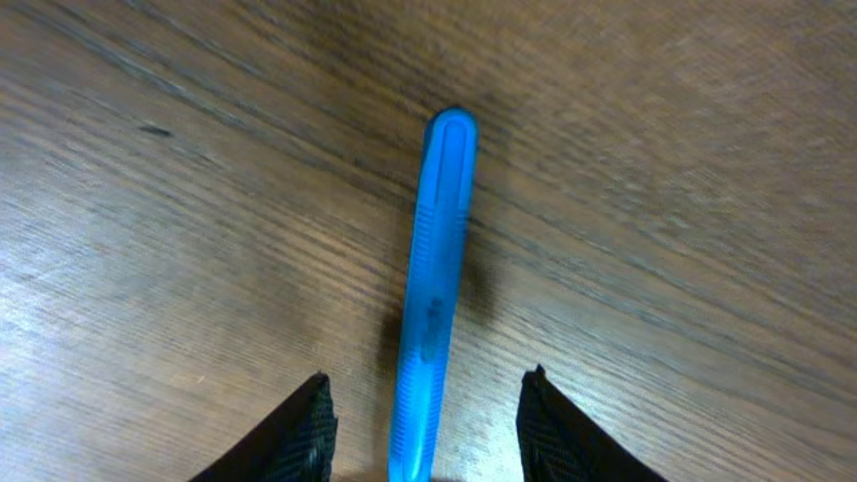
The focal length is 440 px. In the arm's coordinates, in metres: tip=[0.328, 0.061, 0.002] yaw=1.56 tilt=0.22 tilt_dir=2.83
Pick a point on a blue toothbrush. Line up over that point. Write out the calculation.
Blue toothbrush: at (450, 131)
Spot straight below the gripper: (425, 396)
Gap right in the picture ≈ 0.005 m
Gap up in the picture ≈ 0.056 m
Picture right, in the arm's axes = (cos(yaw), sin(yaw)) = (cos(1.56), sin(1.56)) = (0.011, 1.000)
Picture up, in the arm's axes = (-sin(yaw), cos(yaw)) = (-1.000, 0.011)
Move = gap right × picture right + gap up × picture up = 0.005 × (0.011, 1.000) + 0.056 × (-1.000, 0.011) = (-0.056, 0.006) m
Goal = tip + move = (0.328, 0.061) + (-0.056, 0.006) = (0.272, 0.067) m
Distance to move = √((-0.056)² + 0.006²) = 0.056 m
Lined up before the move (within 0.02 m)? 0.056 ≥ 0.02, so no
